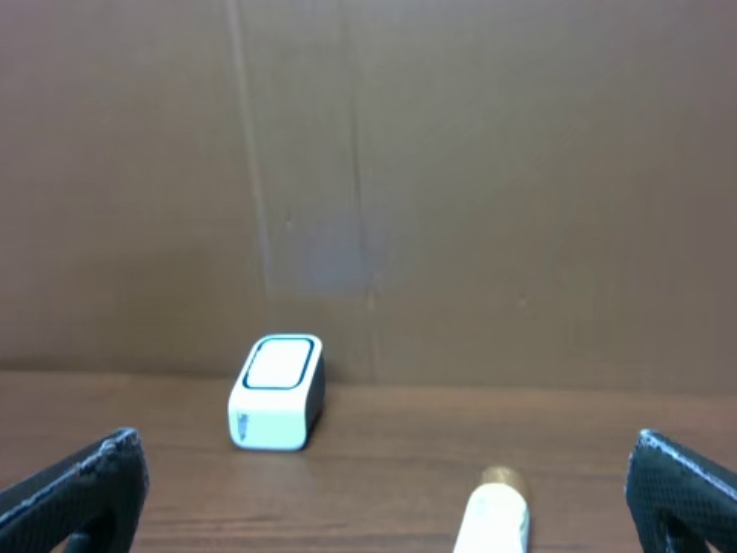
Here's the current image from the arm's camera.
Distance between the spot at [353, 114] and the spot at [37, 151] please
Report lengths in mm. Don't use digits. Four hundred eighty-five millimetres.
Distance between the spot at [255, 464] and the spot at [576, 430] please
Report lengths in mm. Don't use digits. Three hundred forty-six millimetres.
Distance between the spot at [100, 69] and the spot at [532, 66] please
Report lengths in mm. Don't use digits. Five hundred fifty-four millimetres.
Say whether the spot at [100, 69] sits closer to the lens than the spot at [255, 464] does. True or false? False.
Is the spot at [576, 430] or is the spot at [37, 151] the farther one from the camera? The spot at [37, 151].
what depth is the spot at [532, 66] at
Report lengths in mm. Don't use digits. Five hundred thirty-two millimetres.
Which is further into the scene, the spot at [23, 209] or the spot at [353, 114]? The spot at [23, 209].
